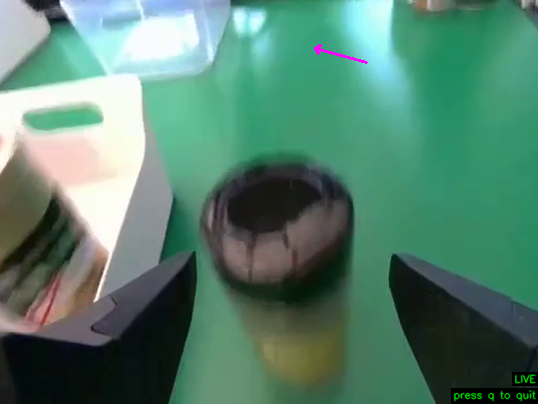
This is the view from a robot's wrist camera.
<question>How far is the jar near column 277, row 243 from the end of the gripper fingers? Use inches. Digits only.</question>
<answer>0.5</answer>
